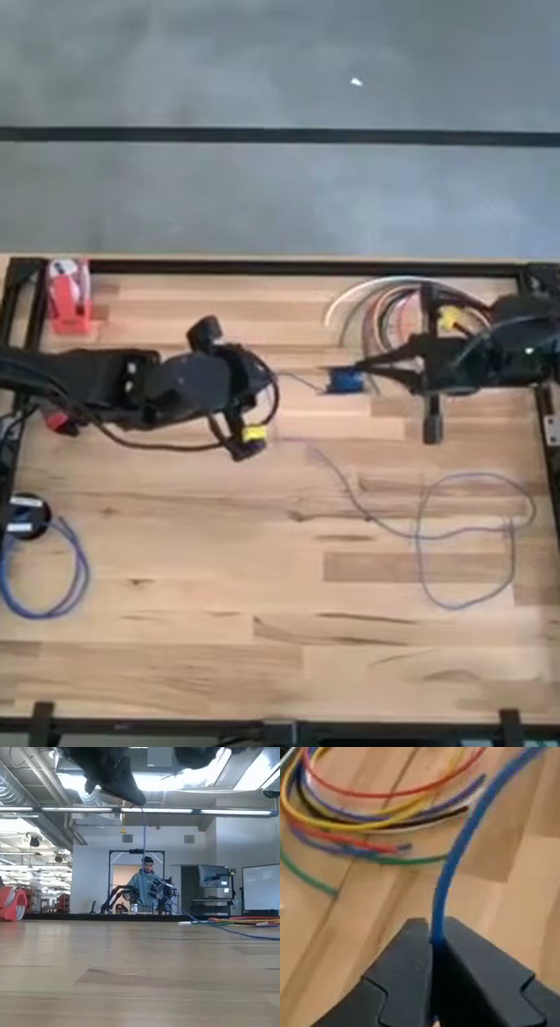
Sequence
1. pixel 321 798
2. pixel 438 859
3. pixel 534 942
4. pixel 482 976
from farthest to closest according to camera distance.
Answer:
pixel 321 798 > pixel 438 859 > pixel 534 942 > pixel 482 976

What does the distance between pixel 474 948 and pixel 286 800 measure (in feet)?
1.336

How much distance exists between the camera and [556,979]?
32.6cm

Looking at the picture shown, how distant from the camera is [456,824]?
41.3 centimetres

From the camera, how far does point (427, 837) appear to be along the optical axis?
1.347 feet

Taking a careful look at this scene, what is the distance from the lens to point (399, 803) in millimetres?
435

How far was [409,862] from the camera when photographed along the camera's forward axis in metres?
0.396

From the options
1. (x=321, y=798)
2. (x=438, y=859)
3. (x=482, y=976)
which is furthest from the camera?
(x=321, y=798)

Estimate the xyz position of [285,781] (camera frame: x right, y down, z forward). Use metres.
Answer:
(-0.139, -0.109, 0.473)

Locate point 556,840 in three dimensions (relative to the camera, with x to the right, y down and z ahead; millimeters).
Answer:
(108, -38, 388)

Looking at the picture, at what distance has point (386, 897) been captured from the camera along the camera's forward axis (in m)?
0.383

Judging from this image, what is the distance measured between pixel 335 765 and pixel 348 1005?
448 millimetres

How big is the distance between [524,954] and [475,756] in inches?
8.00

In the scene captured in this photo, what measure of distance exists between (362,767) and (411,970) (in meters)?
0.424

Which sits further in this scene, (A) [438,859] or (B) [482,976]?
(A) [438,859]

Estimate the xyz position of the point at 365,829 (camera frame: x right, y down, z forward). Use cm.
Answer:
(-4.9, -5.1, 41.6)

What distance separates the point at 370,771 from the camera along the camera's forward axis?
1.537 ft

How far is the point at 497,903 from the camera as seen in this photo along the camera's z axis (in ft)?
1.196

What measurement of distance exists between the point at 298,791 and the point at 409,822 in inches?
5.11

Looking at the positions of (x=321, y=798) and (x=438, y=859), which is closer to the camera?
(x=438, y=859)

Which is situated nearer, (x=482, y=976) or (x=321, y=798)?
(x=482, y=976)

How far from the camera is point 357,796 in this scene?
443 millimetres
